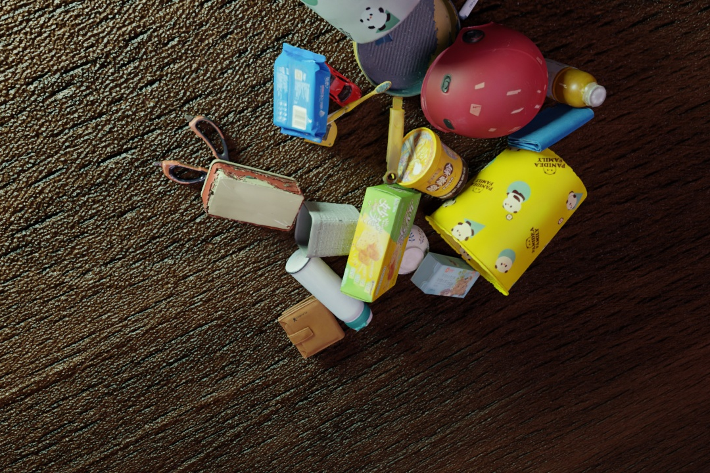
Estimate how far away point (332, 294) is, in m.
1.220
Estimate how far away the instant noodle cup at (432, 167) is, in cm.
117.3
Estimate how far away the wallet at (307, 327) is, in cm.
130.7
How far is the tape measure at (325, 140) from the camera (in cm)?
110.5
